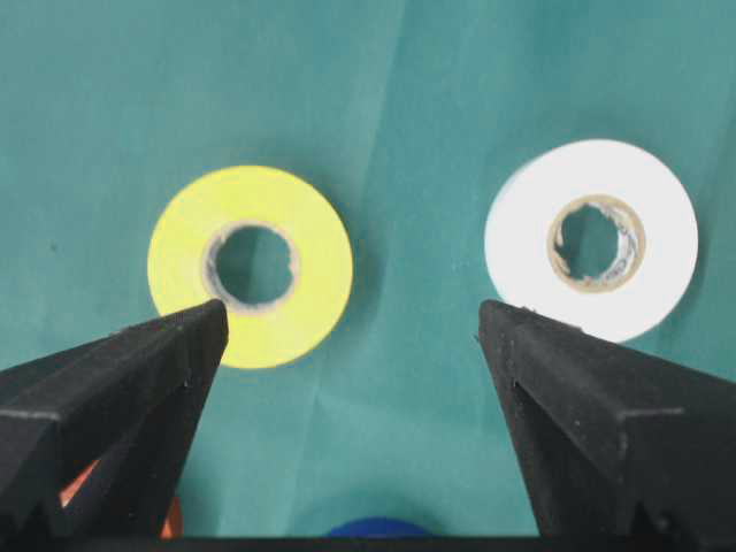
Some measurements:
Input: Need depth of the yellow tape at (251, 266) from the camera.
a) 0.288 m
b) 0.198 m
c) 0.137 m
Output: a
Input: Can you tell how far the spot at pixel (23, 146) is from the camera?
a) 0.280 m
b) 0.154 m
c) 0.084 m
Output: a
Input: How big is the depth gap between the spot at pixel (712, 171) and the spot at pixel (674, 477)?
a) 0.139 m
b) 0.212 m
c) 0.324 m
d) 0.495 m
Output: b
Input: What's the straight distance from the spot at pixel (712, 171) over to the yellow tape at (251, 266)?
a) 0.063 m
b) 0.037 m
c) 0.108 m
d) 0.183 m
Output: d
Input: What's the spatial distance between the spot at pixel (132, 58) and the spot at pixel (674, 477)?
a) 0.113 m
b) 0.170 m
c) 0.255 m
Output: c
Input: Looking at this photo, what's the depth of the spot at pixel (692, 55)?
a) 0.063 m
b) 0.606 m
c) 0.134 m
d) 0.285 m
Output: d
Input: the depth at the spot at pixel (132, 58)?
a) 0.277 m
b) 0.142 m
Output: a
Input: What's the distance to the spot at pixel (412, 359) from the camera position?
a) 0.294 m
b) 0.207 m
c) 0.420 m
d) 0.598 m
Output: a
